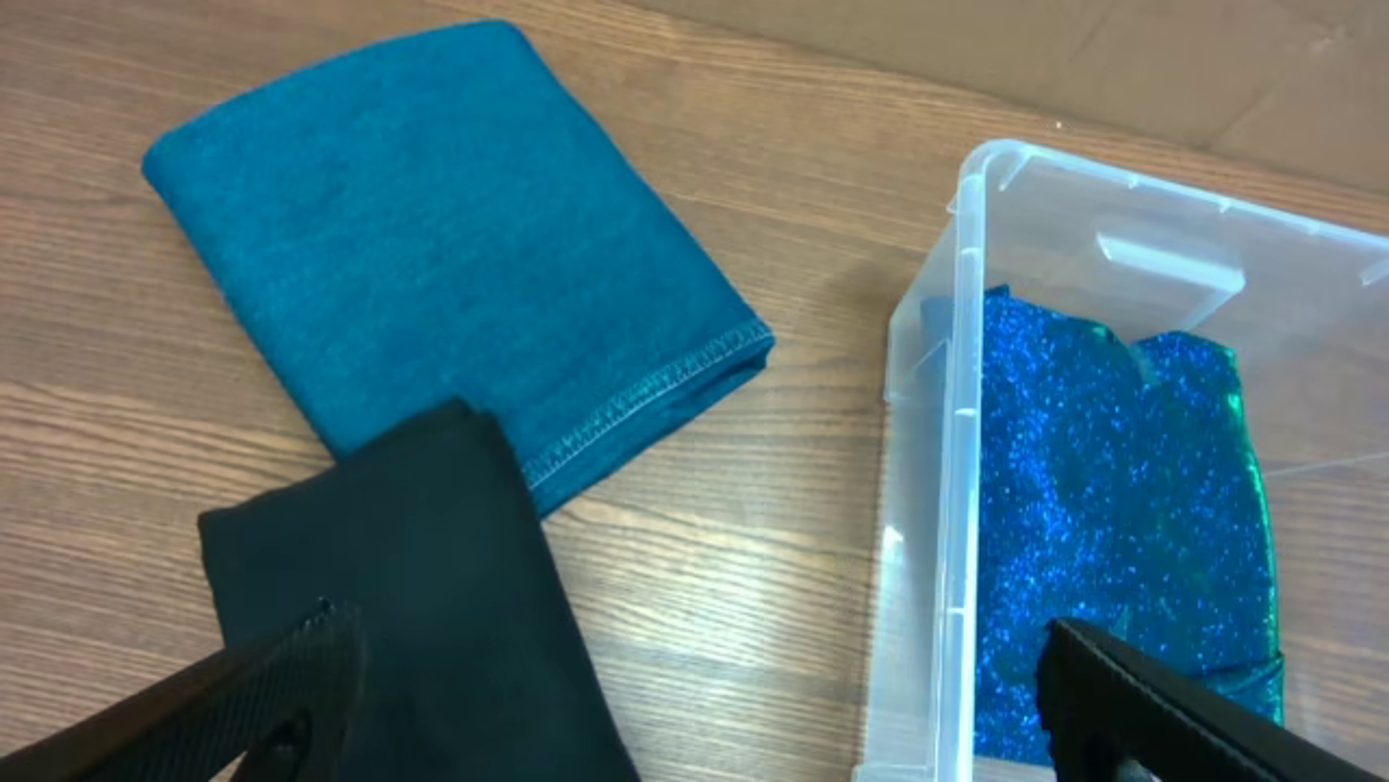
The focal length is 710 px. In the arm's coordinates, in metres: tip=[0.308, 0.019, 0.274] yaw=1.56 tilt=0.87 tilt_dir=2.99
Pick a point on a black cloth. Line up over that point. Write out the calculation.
Black cloth: at (402, 535)
Going straight down, the gripper lands at: (601, 676)
Error right in the image: about -0.089 m
Error up in the image: about 0.051 m
Image right, in the arm's axes = (cos(yaw), sin(yaw)) = (cos(1.56), sin(1.56)) = (0.011, 1.000)
Image up, in the arm's axes = (-sin(yaw), cos(yaw)) = (-1.000, 0.011)
Move = error right * image right + error up * image up = -0.089 * (0.011, 1.000) + 0.051 * (-1.000, 0.011) = (-0.052, -0.088) m
Target = tip + move = (0.308, 0.019) + (-0.052, -0.088) = (0.256, -0.069) m
Length of the move = sqrt((-0.052)^2 + (-0.088)^2) = 0.102 m
Lined up before moving (within 0.02 m)? 0.102 >= 0.02, so no
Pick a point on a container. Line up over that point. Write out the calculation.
Container: at (1155, 257)
Going straight down, the gripper lands at: (601, 676)
Error right in the image: about 0.285 m
Error up in the image: about 0.214 m
Image right, in the arm's axes = (cos(yaw), sin(yaw)) = (cos(1.56), sin(1.56)) = (0.011, 1.000)
Image up, in the arm's axes = (-sin(yaw), cos(yaw)) = (-1.000, 0.011)
Move = error right * image right + error up * image up = 0.285 * (0.011, 1.000) + 0.214 * (-1.000, 0.011) = (-0.211, 0.287) m
Target = tip + move = (0.308, 0.019) + (-0.211, 0.287) = (0.097, 0.306) m
Length of the move = sqrt((-0.211)^2 + 0.287^2) = 0.356 m
Lined up before moving (within 0.02 m)? 0.356 >= 0.02, so no
